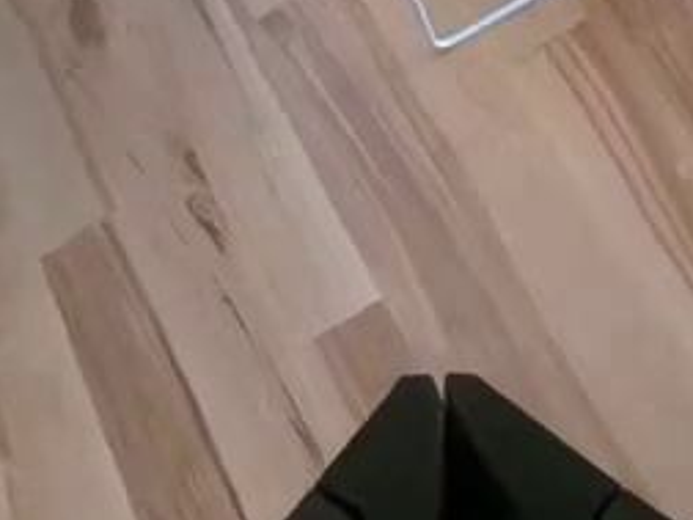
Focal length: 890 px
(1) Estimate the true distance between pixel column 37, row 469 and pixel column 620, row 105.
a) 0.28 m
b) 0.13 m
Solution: a)
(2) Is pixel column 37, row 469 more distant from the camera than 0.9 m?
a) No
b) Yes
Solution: a)
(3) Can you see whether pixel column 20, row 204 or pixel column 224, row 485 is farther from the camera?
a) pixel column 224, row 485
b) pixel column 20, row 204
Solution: b)
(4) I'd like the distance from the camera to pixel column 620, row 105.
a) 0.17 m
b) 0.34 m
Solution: b)
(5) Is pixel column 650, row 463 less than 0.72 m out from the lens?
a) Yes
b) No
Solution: a)
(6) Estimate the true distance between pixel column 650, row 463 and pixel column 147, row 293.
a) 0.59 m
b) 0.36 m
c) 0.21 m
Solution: c)
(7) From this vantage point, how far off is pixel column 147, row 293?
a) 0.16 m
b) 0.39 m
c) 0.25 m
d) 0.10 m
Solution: b)
